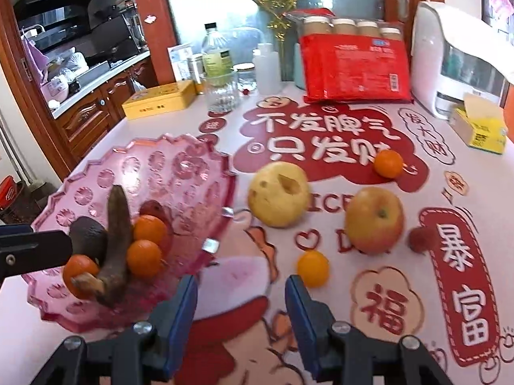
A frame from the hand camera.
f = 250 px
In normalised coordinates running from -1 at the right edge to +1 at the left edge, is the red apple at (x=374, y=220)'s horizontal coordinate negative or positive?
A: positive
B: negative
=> B: negative
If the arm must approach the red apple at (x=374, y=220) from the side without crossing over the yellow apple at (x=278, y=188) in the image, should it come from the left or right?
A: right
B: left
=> A: right
